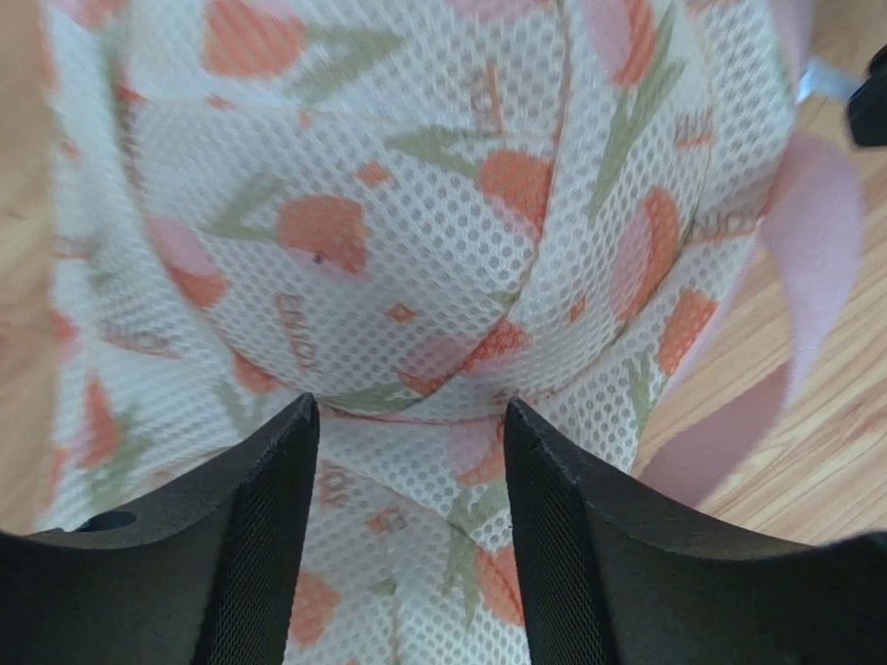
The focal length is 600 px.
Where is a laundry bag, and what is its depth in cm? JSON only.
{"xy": [425, 209], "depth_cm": 12.2}
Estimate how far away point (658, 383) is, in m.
0.15
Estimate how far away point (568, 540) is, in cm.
8.4
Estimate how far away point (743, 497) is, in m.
0.20
